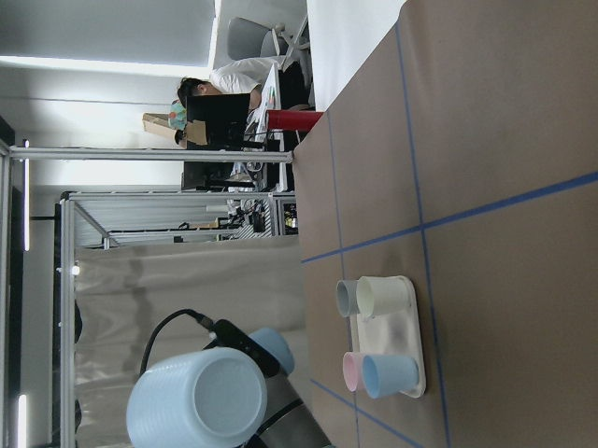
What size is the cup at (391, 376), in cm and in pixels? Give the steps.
Physical size ≈ 10.1 cm
Endpoints: (363, 376), (418, 376)
Apparent size = 418 - 363 = 55 px
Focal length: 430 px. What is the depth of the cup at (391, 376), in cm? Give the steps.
Depth = focal length · physical size / apparent size = 430 · 10.1 / 55 = 79.0 cm
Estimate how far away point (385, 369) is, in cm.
76.5
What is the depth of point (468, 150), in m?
0.635
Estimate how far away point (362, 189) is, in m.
1.004
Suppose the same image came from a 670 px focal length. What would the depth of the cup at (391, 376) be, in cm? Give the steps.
Depth = focal length · physical size / apparent size = 670 · 10.1 / 55 = 123.0 cm
